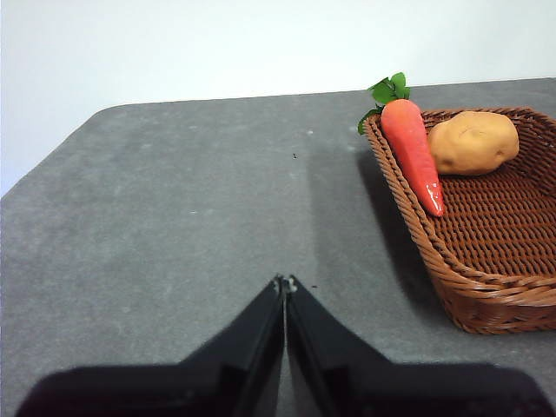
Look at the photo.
The true width of the rounded yellow-brown potato near <472, 143> is 3.3 in.
Looking at the rounded yellow-brown potato near <472, 143> and the wicker basket near <489, 251>, the camera sits closer to the wicker basket.
Looking through the camera, the carrot near <402, 123> is about 15.3 in away.
